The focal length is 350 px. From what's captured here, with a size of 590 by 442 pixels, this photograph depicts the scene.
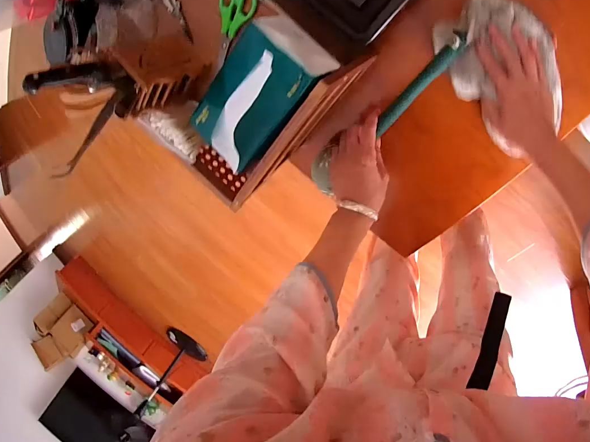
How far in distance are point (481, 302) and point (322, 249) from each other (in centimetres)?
34.0

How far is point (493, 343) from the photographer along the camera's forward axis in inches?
17.24

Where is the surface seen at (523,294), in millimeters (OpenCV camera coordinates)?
(896, 328, 1144)

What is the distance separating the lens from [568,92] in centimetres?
33.3

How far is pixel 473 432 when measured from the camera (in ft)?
0.649

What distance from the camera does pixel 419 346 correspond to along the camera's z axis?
21.04 inches

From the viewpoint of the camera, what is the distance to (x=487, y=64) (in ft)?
1.164

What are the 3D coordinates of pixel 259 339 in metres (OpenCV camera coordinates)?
(-0.039, 0.121, 0.336)

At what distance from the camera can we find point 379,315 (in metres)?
0.612

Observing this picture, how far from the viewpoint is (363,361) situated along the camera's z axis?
1.791 ft

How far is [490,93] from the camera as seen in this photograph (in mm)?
363

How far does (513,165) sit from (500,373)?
0.349 metres

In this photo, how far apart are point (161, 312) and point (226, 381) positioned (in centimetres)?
272.8

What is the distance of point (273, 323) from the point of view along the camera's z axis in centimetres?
35.5

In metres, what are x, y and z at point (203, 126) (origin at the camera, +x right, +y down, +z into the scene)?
(-0.104, -0.100, 0.362)
